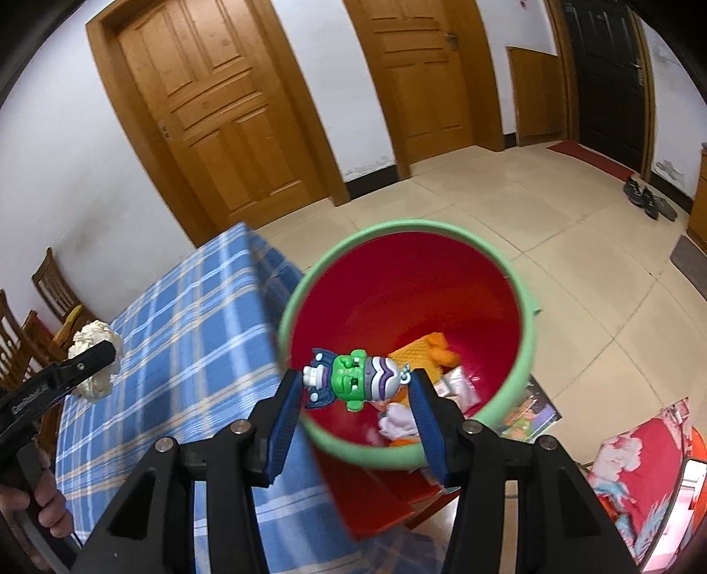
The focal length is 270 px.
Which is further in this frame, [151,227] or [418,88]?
[418,88]

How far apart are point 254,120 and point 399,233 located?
1.540m

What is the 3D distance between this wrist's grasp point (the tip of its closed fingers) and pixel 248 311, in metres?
0.166

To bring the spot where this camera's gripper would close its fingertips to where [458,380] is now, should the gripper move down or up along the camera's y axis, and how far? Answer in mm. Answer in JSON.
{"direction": "down", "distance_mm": 76}

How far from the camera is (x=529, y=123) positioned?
4.955ft

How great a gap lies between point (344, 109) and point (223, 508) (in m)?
1.613

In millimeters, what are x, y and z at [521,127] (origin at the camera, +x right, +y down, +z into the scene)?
(1362, -1464, 1529)

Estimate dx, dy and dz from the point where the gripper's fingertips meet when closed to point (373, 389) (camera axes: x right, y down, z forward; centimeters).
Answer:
(0.7, -0.2, -1.9)

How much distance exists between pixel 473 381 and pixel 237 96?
1750mm

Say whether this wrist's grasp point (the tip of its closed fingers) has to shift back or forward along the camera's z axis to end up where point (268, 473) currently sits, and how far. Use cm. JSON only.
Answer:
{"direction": "back", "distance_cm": 6.6}

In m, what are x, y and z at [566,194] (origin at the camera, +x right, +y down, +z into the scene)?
(1.209, -0.639, 1.092)

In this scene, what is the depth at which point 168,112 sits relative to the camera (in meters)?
0.999

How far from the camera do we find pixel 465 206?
48.67 inches

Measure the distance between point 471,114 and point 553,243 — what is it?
142.9 cm

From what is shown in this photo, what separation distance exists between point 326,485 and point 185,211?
1.636m

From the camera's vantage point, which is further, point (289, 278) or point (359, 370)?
point (289, 278)

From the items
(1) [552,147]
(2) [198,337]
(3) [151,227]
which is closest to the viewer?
(2) [198,337]

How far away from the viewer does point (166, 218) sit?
4.055 ft

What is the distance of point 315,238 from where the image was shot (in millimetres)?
1410

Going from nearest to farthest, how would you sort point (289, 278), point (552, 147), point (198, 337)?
point (198, 337) → point (289, 278) → point (552, 147)

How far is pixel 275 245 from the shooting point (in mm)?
1504

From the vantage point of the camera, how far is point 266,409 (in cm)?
8.5

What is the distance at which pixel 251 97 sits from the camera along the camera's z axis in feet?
3.761

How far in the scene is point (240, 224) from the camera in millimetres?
414

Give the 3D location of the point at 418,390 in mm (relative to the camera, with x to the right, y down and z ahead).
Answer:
(25, 33, 102)

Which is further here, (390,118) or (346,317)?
(390,118)

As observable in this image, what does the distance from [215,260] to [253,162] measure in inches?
55.91
